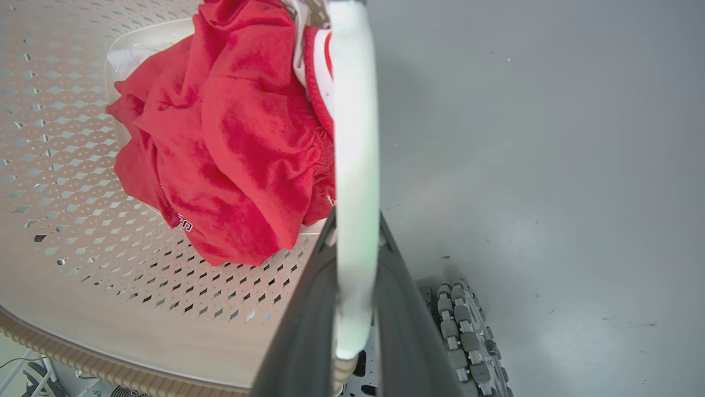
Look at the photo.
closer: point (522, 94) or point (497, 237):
point (522, 94)
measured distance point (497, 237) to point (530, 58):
6.9 in
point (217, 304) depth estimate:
8.0 in
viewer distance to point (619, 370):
12.3 in
